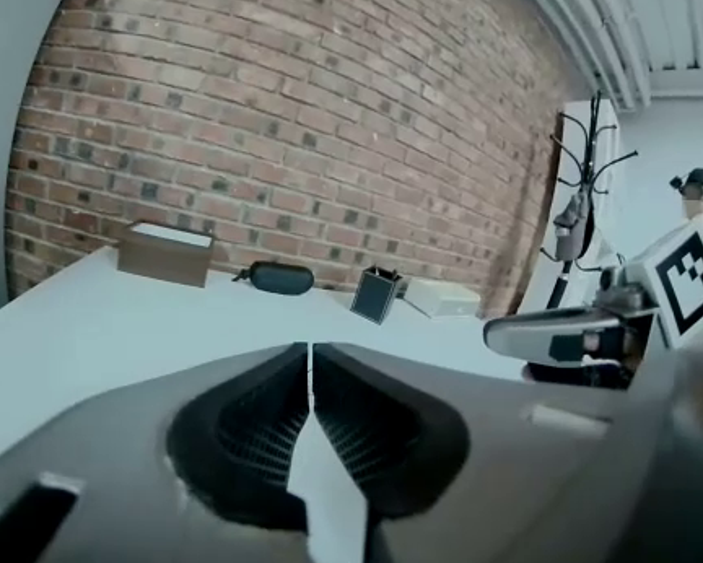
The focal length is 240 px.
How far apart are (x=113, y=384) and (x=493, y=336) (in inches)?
15.55

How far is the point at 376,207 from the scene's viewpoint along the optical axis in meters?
0.735

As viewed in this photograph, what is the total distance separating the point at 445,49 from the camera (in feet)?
2.021

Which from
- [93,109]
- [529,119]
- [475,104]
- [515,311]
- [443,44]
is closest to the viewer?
[93,109]

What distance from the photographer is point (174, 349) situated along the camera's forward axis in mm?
312

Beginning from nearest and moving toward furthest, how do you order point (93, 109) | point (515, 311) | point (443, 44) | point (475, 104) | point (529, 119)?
point (93, 109) → point (443, 44) → point (475, 104) → point (529, 119) → point (515, 311)

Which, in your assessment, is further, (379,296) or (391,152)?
(391,152)

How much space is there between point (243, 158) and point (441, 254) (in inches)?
30.55

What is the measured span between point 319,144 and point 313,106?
10.4 centimetres

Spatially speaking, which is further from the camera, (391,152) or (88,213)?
(391,152)

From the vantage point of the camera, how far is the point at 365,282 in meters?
0.627

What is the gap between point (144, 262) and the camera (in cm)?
40.6

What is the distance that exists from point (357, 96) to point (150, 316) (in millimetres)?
726

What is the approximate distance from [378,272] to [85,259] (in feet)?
2.377

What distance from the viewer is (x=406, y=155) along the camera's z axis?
0.709 metres

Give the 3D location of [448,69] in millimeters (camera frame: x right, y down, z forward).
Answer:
(379, -716, 652)

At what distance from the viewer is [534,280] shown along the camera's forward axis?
121.9cm

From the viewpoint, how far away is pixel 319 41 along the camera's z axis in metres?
0.455

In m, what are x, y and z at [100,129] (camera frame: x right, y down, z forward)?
(-0.591, -0.331, 0.320)

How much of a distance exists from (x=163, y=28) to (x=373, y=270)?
33.28 inches

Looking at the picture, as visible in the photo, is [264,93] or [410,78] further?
[410,78]

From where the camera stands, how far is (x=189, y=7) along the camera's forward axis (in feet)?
0.904

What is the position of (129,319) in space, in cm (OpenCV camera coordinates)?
(-34.7, 8.1, 30.6)
